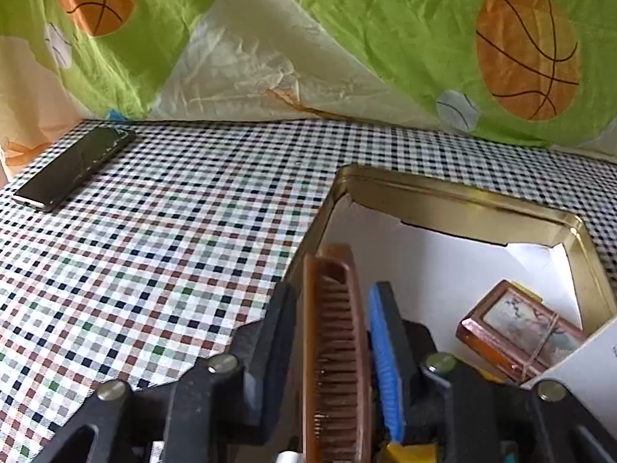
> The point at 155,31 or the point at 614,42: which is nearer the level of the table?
It's the point at 155,31.
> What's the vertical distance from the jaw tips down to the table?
I'd estimate 3.3 inches.
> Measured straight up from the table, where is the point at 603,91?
Its height is 4.4 inches.
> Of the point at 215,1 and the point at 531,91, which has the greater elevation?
It's the point at 215,1.
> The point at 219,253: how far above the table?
Its height is 0.0 inches.
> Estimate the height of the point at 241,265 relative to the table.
Its height is 0.0 inches.
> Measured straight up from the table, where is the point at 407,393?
Its height is 4.5 inches.
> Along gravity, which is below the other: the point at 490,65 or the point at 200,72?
It's the point at 200,72.
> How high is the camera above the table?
The camera is at 7.4 inches.
